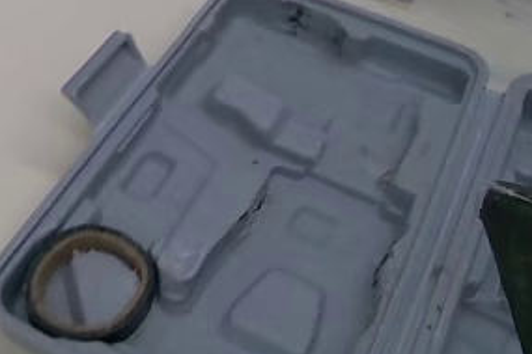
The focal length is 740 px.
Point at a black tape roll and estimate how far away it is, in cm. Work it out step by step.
Position in the image: (56, 250)
Edges: (24, 279), (157, 287)
Size in pixels = √((157 - 24)² + (287 - 279)²) = 133 px
Physical size ≈ 4.2 cm
Distance = focal length · physical size / size in pixels = 740 · 4.2 / 133 = 23.4 cm
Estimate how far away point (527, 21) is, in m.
0.346
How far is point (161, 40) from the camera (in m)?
0.331
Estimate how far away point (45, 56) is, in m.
0.321
